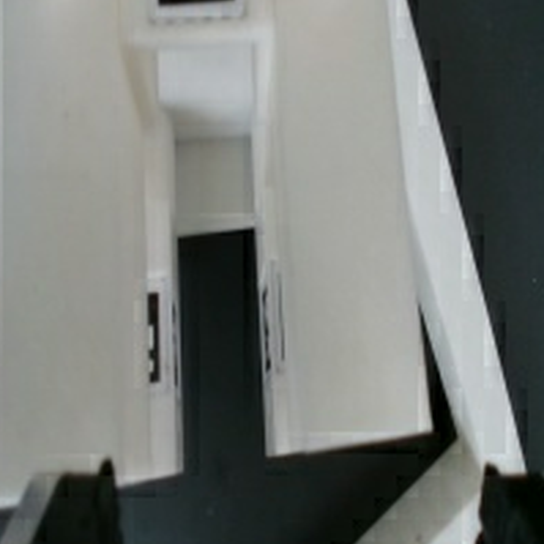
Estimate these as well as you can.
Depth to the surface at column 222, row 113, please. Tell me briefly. It's 19.4 cm away.
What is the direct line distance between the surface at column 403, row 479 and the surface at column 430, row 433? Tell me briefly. The distance is about 2.2 cm.
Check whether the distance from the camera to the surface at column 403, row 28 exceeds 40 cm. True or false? false
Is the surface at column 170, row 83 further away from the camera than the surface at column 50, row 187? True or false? true
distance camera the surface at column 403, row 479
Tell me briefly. Estimated at 25.0 cm.
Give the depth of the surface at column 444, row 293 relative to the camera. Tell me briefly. I'd estimate 20.7 cm.
